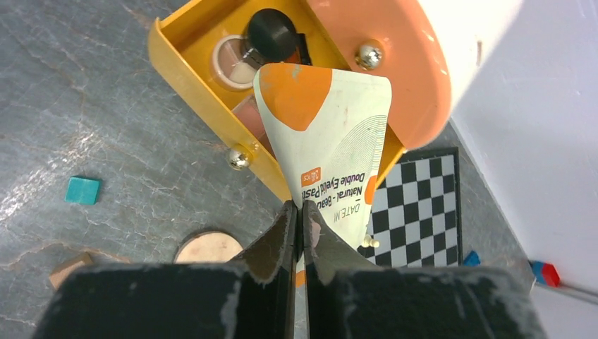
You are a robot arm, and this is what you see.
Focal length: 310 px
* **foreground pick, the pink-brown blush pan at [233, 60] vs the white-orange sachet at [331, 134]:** The white-orange sachet.
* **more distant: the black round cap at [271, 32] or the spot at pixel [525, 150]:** The spot at pixel [525, 150].
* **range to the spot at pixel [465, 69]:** 9.2 in.
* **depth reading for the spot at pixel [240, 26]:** 11.9 in.
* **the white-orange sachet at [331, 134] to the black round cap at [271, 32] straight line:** 6.1 in.
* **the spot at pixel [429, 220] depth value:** 21.8 in.
